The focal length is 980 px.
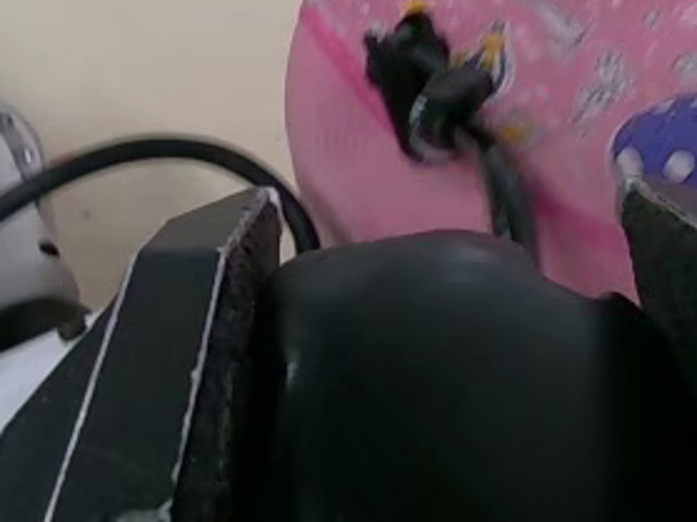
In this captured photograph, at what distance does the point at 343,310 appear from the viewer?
0.255 ft

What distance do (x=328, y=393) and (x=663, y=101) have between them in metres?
0.144

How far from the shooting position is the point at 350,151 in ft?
0.799

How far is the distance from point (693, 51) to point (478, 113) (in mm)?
47

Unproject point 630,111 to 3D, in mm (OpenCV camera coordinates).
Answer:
(58, -31, 197)

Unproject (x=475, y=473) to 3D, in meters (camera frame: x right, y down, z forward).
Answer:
(0.009, 0.015, 0.069)

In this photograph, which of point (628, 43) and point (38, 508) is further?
point (628, 43)

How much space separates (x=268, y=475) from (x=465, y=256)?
2.6 centimetres

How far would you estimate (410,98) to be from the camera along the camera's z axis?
212 millimetres

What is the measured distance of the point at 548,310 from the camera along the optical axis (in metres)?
0.080

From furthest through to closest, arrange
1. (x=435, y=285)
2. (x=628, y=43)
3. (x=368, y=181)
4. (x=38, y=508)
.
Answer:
1. (x=368, y=181)
2. (x=628, y=43)
3. (x=435, y=285)
4. (x=38, y=508)

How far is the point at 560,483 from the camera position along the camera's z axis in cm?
6.9

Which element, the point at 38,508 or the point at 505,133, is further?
the point at 505,133

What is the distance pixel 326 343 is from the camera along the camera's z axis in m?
0.075

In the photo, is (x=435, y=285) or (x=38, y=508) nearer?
(x=38, y=508)

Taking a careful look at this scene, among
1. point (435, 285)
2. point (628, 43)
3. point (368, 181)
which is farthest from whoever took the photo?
point (368, 181)

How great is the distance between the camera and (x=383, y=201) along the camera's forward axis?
0.772ft

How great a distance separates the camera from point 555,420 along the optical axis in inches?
2.83

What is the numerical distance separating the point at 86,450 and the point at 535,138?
16.2cm

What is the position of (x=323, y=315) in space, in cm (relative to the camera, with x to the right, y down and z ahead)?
(-0.2, 0.4, 7.8)

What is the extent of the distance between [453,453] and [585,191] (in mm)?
143

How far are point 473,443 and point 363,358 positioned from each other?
0.034ft

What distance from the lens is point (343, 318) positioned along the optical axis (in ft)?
0.253
